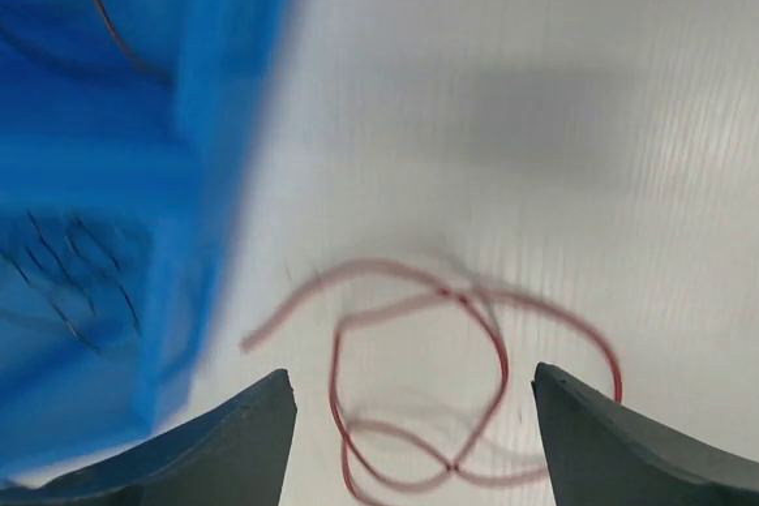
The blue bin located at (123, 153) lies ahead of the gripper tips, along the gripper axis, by 0.073 m.
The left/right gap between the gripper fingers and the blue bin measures 0.101 m left.
